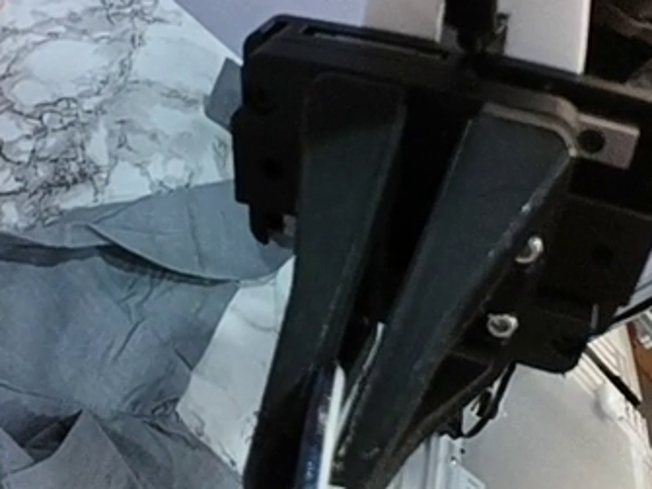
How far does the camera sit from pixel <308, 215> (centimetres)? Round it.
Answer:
11 centimetres.
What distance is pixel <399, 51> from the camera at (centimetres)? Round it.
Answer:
13 centimetres.
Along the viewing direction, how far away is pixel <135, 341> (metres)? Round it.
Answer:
0.38 metres.
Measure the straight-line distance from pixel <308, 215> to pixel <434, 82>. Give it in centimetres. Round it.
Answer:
4 centimetres.
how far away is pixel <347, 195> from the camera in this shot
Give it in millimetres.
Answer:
112 millimetres.
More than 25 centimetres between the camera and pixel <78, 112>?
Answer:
Yes.
